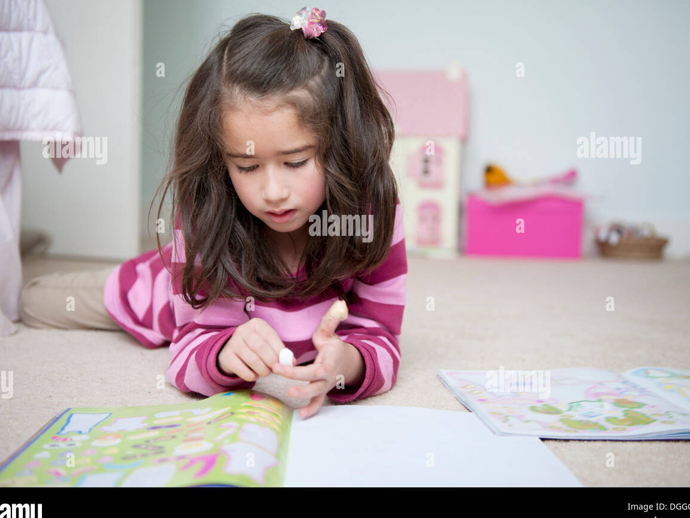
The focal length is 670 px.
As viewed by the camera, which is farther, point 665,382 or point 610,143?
point 610,143

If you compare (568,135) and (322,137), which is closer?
(322,137)

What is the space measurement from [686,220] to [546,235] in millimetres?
589

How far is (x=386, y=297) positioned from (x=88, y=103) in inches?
58.3

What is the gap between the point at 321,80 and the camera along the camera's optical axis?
71 centimetres

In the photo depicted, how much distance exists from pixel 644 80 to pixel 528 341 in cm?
178

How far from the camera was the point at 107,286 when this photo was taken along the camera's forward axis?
106 cm

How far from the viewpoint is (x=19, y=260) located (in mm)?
1150

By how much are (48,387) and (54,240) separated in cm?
135

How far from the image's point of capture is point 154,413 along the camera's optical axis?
26.4 inches

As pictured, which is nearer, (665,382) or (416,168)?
(665,382)

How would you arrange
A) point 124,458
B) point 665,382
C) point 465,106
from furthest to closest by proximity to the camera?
point 465,106 > point 665,382 > point 124,458

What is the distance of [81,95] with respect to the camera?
1985 mm

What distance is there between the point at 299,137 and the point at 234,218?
14cm

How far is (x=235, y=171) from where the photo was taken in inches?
27.9

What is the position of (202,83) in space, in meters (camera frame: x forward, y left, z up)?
(0.74, 0.16, 0.19)

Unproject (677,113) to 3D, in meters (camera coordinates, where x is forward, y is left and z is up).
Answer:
(2.48, -1.24, 0.54)

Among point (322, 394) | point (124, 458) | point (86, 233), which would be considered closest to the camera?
point (124, 458)

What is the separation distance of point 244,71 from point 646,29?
2.23 m

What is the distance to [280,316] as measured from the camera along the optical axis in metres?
0.83

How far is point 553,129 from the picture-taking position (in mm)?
2517

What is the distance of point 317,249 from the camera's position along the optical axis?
0.80m

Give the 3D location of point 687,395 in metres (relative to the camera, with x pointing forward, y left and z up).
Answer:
(0.78, -0.40, -0.16)
